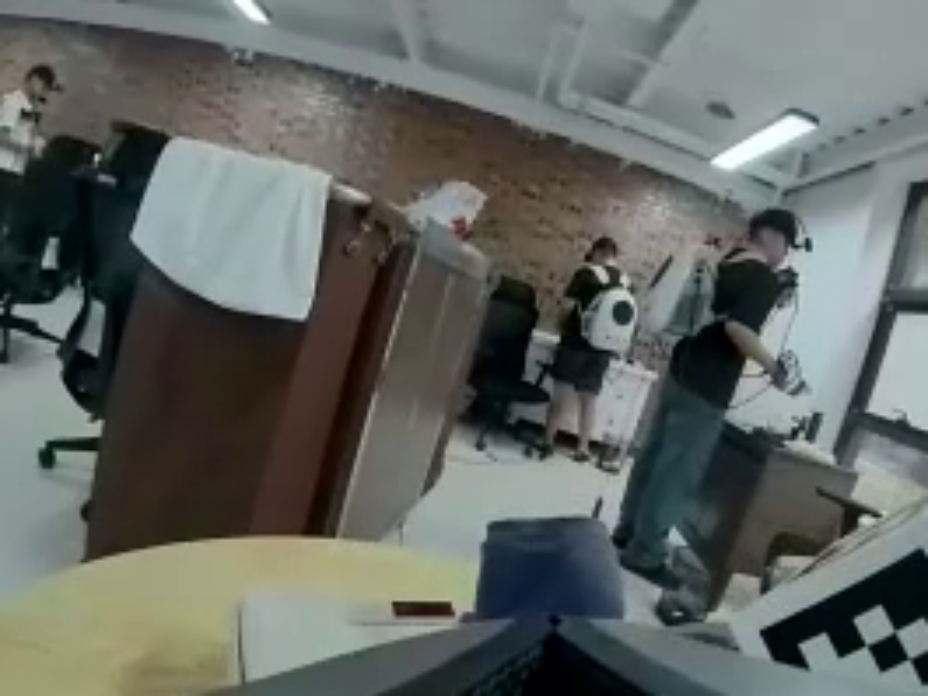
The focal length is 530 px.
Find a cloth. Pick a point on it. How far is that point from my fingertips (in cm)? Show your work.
Where the fingertips would meet: pixel (578, 610), depth: about 11.0 cm
Cloth: pixel (544, 561), depth: about 23.6 cm
Forward = object depth - fingertip depth = 23.6 - 11.0 = 12.6 cm
Right of the fingertips: about -0.7 cm
Down from the fingertips: about 3.6 cm
Straight-line distance = sqrt(forward^2 + right^2 + down^2) = sqrt(12.6^2 + (-0.7)^2 + 3.6^2) = 13.1 cm
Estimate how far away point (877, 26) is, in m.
2.151
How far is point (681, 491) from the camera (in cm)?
222.1
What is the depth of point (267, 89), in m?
3.841
